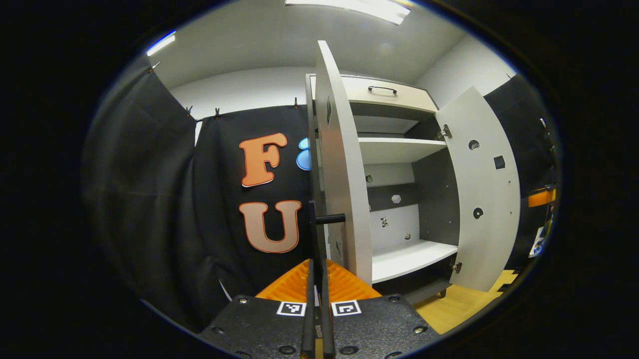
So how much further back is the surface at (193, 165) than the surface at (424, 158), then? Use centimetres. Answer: About 10.3 cm further away.
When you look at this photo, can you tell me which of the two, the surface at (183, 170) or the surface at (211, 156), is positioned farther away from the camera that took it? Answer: The surface at (211, 156) is the farther one.
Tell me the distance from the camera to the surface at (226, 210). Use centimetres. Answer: That's 78.9 cm.
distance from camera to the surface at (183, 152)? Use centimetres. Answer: The surface at (183, 152) sits about 64.9 cm away.
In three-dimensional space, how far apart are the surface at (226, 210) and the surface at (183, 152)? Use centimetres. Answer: Straight line: 46.3 cm.
